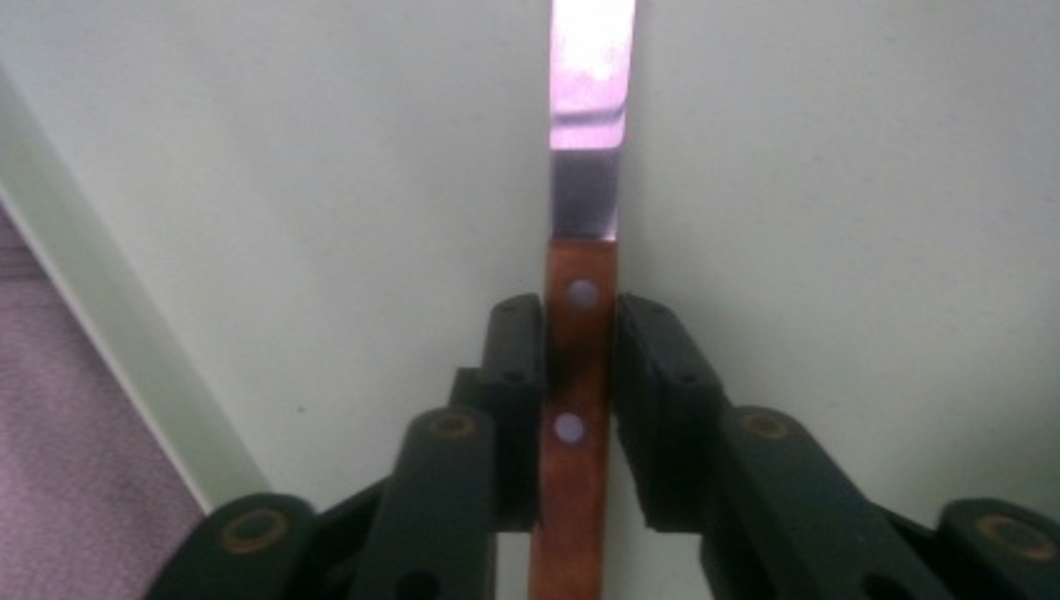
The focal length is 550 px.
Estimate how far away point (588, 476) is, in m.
0.092
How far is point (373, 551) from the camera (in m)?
0.047
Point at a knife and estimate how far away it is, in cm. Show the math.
Pixel: (591, 201)
Edges: (545, 297), (613, 301)
Size in pixels = √((613 − 545)² + (301 − 297)²) = 68 px
True size ≈ 1.1 cm
Distance from the camera = focal length × true size ÷ size in pixels = 550 × 1.1 ÷ 68 = 8.9 cm
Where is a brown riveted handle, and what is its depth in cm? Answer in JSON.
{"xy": [583, 261], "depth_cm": 8.8}
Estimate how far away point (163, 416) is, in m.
0.132
